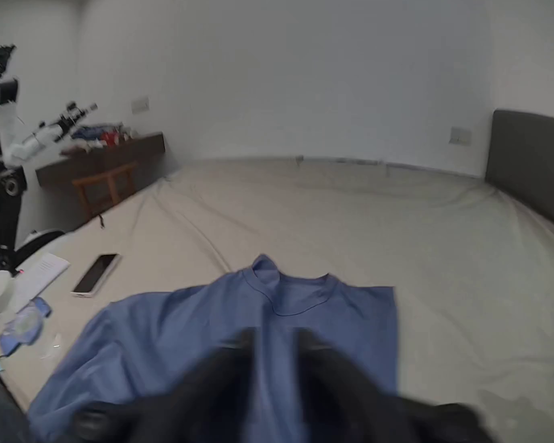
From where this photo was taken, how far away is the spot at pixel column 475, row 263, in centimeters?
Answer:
Somewhere near 40 centimeters.
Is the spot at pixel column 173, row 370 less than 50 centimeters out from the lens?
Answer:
yes
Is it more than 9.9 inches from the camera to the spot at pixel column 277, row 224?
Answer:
yes
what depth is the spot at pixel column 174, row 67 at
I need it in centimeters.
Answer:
120 centimeters, roughly.
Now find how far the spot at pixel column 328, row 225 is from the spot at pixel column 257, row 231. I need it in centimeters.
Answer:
18 centimeters or so.
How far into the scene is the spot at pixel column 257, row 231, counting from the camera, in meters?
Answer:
I'd estimate 0.57 meters.
